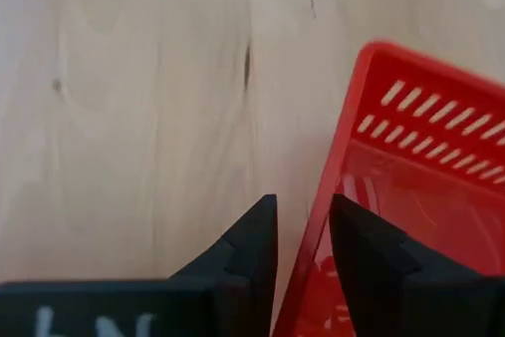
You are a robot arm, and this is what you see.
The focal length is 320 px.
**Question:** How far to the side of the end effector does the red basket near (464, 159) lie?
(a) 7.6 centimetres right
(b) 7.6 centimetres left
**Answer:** (a)

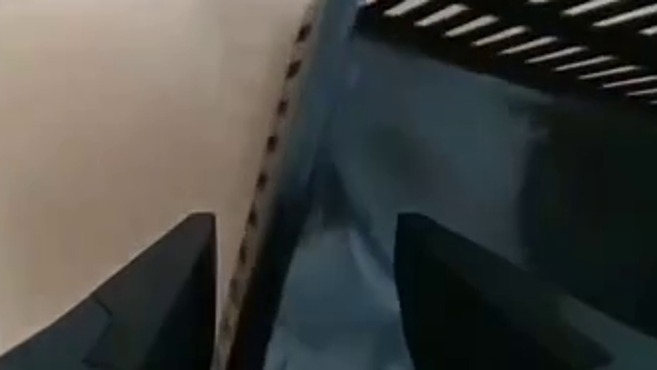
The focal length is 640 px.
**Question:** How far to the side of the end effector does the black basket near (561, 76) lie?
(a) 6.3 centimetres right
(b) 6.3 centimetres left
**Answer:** (a)

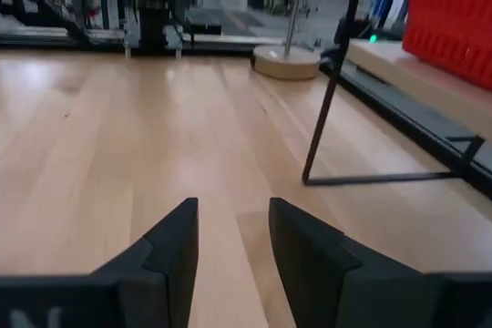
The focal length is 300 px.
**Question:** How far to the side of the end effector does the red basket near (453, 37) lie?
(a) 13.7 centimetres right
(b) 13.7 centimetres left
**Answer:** (a)

